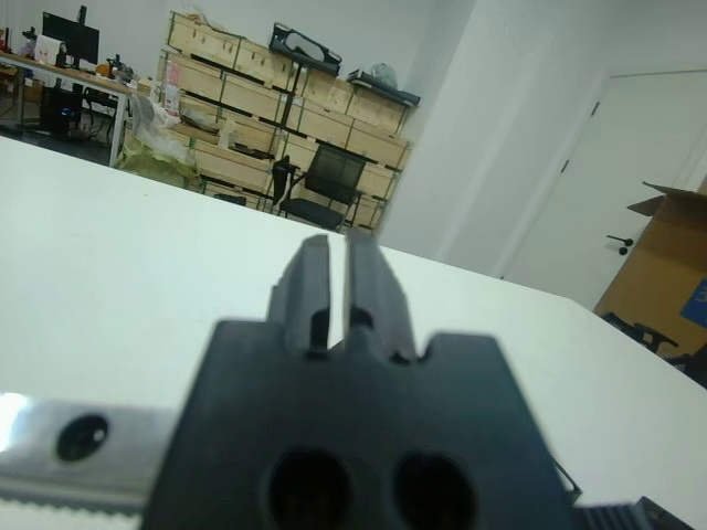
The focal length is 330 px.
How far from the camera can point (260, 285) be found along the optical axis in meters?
0.398

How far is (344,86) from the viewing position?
10.859 feet

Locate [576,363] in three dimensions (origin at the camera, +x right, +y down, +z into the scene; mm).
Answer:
(369, 150, 500)

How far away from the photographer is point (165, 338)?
0.270 m

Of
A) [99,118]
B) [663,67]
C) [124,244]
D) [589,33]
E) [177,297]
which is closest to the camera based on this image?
[177,297]

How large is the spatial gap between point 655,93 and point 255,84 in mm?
3341

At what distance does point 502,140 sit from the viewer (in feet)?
10.065

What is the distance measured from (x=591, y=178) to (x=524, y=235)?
0.783 m

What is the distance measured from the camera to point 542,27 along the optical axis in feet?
8.978

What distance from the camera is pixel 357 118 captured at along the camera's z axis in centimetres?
333.2

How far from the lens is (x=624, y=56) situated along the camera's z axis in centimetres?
263.7

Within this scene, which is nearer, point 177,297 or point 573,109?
point 177,297

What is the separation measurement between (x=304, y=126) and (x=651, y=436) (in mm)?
3471

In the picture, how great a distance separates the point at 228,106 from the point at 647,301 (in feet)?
12.174

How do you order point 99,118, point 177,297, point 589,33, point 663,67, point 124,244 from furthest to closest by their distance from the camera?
point 99,118, point 589,33, point 663,67, point 124,244, point 177,297

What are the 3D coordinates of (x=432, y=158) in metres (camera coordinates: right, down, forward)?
(0.916, -1.045, 3.133)

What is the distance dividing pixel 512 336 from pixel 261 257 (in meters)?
0.406

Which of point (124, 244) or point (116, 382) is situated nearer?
point (116, 382)

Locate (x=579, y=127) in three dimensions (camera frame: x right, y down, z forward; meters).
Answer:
(2.275, -1.311, 3.027)

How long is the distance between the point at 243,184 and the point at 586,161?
306.5 centimetres

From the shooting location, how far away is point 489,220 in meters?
3.339

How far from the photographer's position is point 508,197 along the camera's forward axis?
325.3cm

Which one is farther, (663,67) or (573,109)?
(573,109)
